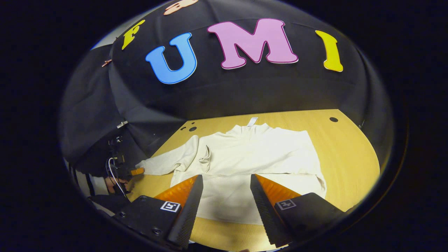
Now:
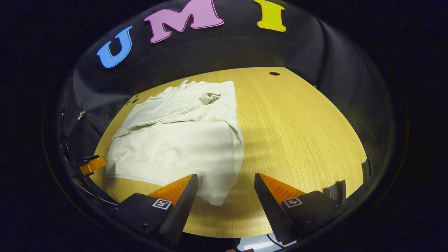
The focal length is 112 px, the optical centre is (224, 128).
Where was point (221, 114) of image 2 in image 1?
[310, 168]
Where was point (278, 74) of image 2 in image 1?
[337, 120]
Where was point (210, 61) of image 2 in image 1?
[278, 101]
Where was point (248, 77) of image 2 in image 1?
[314, 123]
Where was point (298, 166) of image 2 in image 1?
out of view
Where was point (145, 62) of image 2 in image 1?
[211, 90]
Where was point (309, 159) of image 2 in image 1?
out of view
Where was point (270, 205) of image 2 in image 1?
on the gripper
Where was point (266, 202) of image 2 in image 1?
on the gripper
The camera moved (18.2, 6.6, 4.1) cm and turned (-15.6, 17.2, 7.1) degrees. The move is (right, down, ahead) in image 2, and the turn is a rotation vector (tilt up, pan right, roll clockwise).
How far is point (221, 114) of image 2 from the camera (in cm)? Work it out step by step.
Match in image 1: (310, 168)
Lens distortion: too large to triangulate
Depth by eye: about 27.7 cm
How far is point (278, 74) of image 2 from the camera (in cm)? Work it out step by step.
Match in image 1: (337, 120)
Lens distortion: too large to triangulate
Depth by eye: about 46.8 cm
